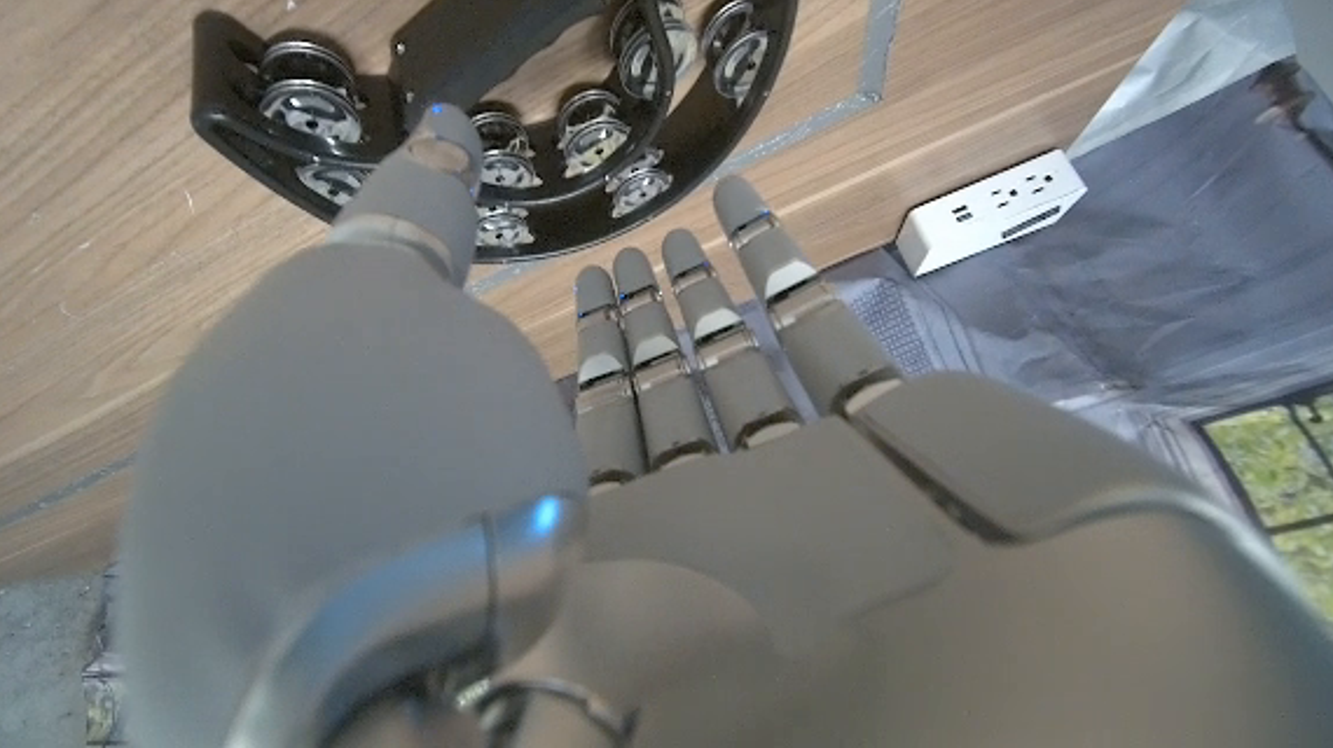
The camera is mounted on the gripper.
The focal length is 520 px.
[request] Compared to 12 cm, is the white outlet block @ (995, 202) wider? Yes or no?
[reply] No.
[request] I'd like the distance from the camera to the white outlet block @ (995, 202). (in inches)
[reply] 19.5
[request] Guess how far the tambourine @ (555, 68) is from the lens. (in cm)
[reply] 25.5
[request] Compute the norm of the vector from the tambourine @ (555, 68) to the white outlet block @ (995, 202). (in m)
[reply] 0.459
